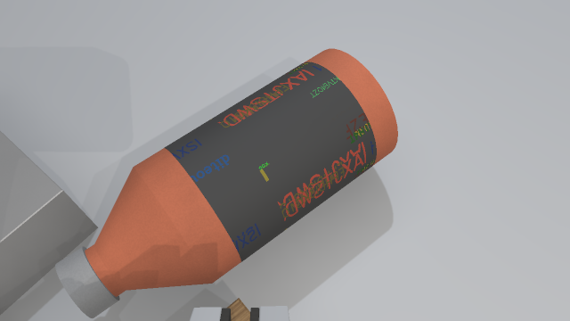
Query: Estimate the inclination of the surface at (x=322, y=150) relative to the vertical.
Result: 43°
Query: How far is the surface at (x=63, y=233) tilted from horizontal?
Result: 90°
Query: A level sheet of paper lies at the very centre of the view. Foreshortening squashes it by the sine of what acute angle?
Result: 56°
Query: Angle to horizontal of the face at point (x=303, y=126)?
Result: 24°
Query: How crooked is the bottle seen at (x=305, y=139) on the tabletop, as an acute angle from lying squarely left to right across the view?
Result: 37°
